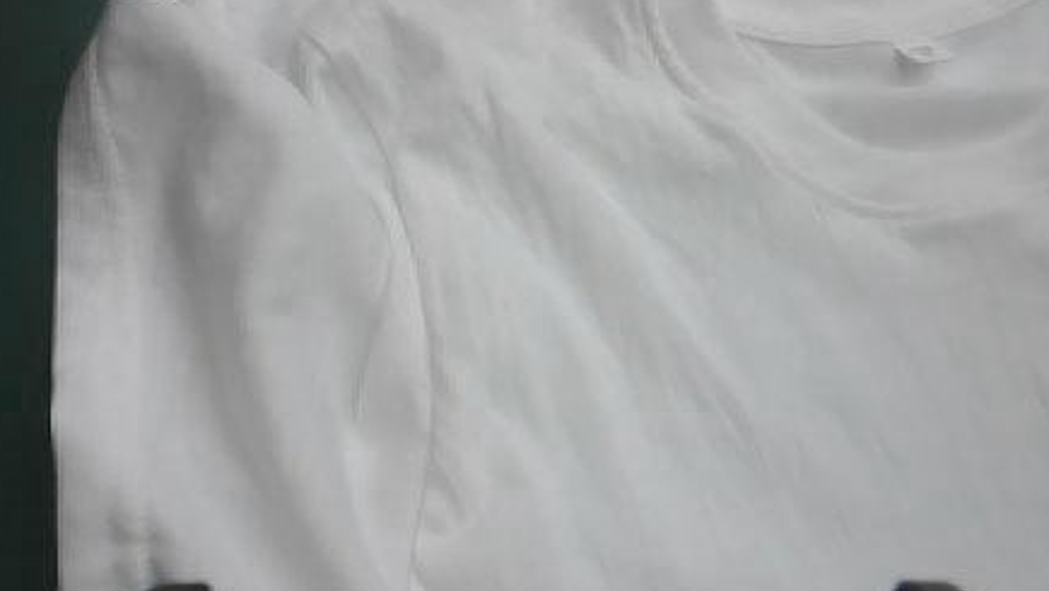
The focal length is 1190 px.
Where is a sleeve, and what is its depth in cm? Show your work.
Location: (237, 322)
Edges: (54, 376), (425, 376)
Apparent size = 425 - 54 = 371 px
Real size: about 8.9 cm
Distance = focal length * real size / apparent size = 1190 * 8.9 / 371 = 28.5 cm
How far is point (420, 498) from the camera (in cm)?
30.0
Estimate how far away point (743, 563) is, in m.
0.318
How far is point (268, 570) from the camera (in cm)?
28.1
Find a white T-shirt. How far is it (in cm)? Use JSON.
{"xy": [640, 297], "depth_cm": 33.5}
